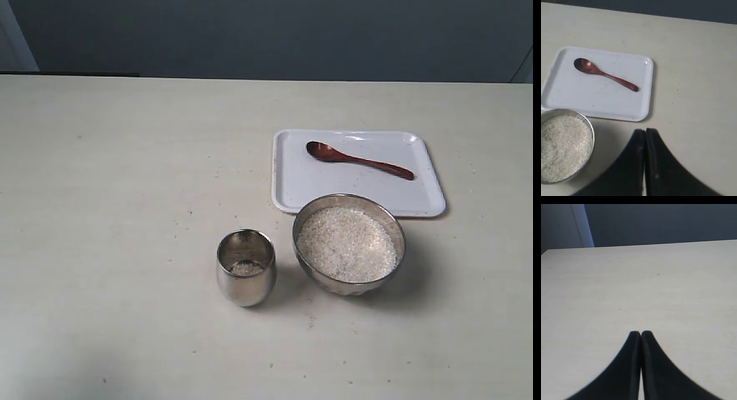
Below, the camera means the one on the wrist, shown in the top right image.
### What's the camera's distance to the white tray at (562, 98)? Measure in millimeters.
Approximately 489 millimeters.

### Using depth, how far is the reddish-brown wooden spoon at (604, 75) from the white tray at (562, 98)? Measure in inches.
Around 4.5 inches.

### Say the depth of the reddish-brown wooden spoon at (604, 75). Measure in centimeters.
Looks like 51.9 centimeters.

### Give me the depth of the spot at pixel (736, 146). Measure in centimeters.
Close to 45.1 centimeters.

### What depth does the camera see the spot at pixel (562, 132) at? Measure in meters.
Approximately 0.413 meters.

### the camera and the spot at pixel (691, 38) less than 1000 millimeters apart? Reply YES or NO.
YES

